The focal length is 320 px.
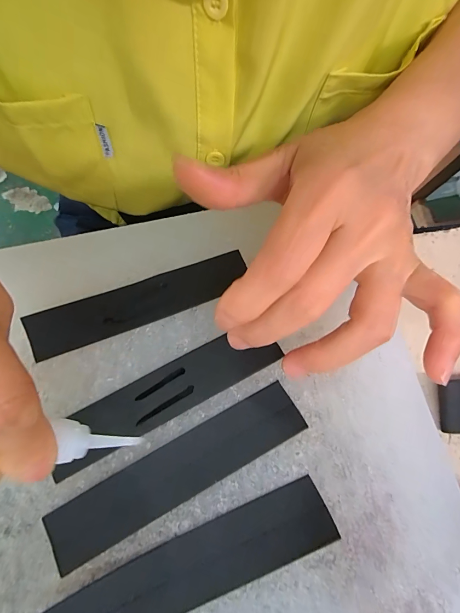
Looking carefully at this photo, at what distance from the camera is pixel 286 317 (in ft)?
0.43

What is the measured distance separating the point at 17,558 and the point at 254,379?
0.444 feet

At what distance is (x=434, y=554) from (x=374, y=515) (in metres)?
0.03

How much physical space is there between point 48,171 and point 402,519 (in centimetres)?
28.6

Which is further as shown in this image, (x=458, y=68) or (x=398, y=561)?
(x=458, y=68)

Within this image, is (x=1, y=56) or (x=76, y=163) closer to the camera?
(x=1, y=56)

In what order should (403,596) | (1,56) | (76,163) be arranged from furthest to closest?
(76,163), (1,56), (403,596)

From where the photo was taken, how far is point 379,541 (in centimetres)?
14.1

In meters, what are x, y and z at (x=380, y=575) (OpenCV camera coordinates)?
(0.064, 0.115, 0.138)

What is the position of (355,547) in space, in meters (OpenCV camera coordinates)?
(0.055, 0.106, 0.141)

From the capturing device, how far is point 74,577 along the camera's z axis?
142 millimetres

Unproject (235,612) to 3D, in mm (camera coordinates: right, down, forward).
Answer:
(2, 129, 136)

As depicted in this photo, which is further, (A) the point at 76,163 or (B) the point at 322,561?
(A) the point at 76,163

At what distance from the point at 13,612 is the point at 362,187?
0.23 metres

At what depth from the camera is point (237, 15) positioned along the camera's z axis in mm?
160

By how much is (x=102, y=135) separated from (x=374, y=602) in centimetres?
27.9

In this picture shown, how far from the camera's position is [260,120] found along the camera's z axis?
20.4cm

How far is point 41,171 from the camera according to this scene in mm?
221

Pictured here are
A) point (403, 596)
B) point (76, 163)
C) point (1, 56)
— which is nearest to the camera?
point (403, 596)

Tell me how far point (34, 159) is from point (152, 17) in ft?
0.38

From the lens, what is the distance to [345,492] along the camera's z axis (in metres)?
0.15

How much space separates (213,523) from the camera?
0.15 metres

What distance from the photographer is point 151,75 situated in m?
0.17
